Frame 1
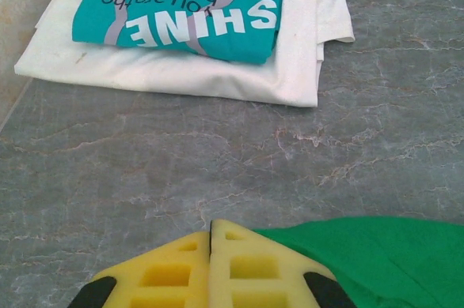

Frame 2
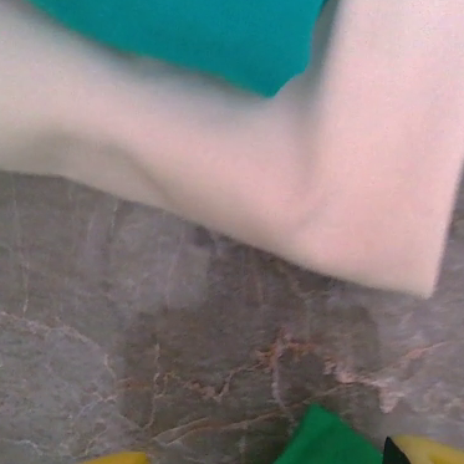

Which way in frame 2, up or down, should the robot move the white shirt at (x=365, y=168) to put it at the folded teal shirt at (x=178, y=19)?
Up.

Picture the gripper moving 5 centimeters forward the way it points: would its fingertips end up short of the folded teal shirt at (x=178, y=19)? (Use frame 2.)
No.

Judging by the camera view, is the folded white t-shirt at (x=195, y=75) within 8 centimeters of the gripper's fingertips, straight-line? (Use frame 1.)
No.

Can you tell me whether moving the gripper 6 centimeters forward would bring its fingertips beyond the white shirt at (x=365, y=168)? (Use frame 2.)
Yes.

